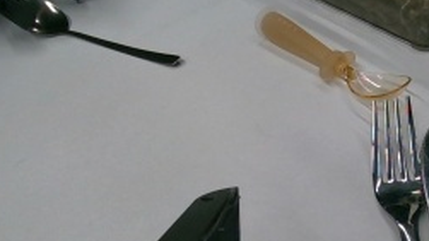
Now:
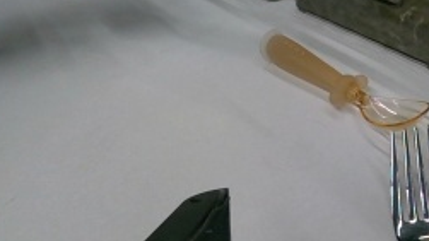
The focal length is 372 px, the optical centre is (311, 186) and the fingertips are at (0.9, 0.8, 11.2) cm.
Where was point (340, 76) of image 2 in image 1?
[329, 52]
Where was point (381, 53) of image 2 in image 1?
[370, 32]
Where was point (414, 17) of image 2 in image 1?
out of view
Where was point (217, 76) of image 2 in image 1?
[214, 50]
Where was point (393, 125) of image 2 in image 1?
[376, 96]
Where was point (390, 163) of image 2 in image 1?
[372, 129]
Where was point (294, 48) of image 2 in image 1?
[288, 25]
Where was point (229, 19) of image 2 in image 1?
out of view
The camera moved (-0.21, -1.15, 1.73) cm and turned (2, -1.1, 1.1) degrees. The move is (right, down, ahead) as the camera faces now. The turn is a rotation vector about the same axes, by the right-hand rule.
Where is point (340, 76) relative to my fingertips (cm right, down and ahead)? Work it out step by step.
In image 1: (329, 52)
Lens distortion: small
Without the rotation = (329, 52) rotated by (-2, 1.1, -1.1) degrees = (333, 66)
Shift in y = 66 − 76 = -10 px
Pixels from centre = 66 − 186 = -120 px
Depth = (focal length × move down − pixels from centre × move ahead) / shift = (372 × (-1.15) − (-120) × 1.73) / (-10) = (-427.8 − (-207.6)) / (-10) = -220.2 / (-10) = 22.0 cm
Right of the camera = (x − centre x) × depth / focal length = (340 − 311) × 22.0 / 372 = 1.7 cm
Down from the camera = (y − centre y) × depth / focal length = (76 − 186) × 22.0 / 372 = -6.5 cm
Offset = (right, down, depth) − fingertips = (1.7, -6.5, 22.0) − (0.9, 0.8, 11.2) = (0.8, -7.3, 10.8) cm
Between the fingers? no
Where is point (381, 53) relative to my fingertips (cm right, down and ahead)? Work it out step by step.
In image 1: (370, 32)
Lens distortion: small
Without the rotation = (370, 32) rotated by (-2, 1.1, -1.1) degrees = (374, 45)
Shift in y = 45 − 53 = -8 px, too small to triangulate
Depth ≈ 24.1 cm
Right of the camera = (x − centre x) × depth / focal length = (381 − 311) × 24.1 / 372 = 4.5 cm
Down from the camera = (y − centre y) × depth / focal length = (53 − 186) × 24.1 / 372 = -8.6 cm
Offset = (right, down, depth) − fingertips = (4.5, -8.6, 24.1) − (0.9, 0.8, 11.2) = (3.6, -9.4, 12.9) cm
Between the fingers? no
